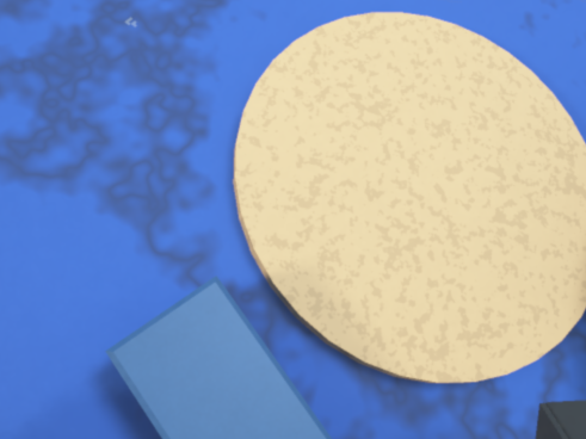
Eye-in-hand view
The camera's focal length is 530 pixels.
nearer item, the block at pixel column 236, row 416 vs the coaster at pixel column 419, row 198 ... block
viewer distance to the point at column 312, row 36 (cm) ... 13.4
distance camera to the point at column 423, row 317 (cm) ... 11.7
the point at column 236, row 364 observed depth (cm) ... 9.4
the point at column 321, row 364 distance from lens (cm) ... 11.3
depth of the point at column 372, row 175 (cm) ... 12.5
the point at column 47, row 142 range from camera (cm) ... 11.6
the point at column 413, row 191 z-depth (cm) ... 12.6
